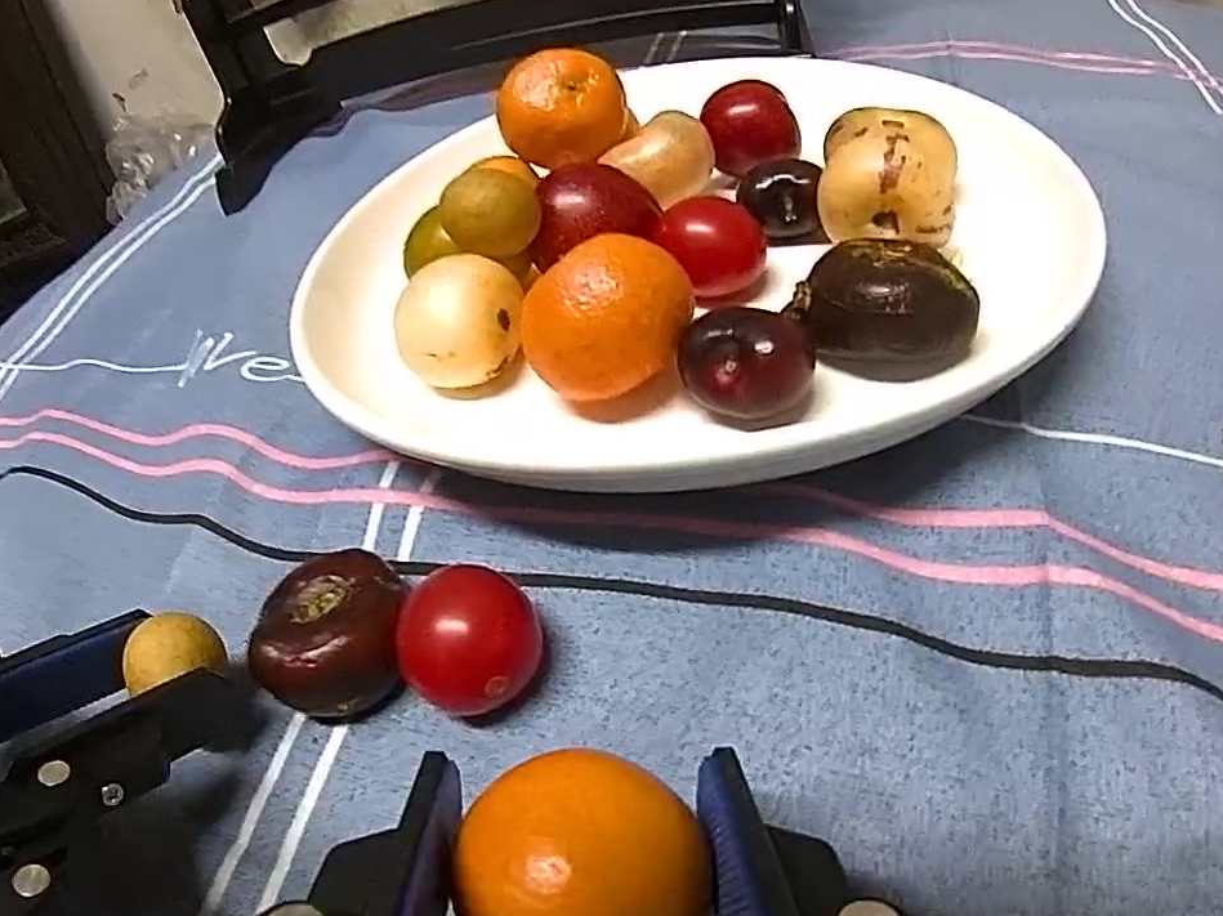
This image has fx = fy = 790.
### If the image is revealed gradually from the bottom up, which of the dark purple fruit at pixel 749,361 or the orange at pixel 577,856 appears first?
The orange

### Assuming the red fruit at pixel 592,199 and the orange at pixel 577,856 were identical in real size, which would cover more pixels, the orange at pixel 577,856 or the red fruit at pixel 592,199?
The orange

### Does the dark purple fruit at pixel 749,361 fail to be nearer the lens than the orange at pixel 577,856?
Yes

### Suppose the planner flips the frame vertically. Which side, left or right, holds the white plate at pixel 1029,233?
Right

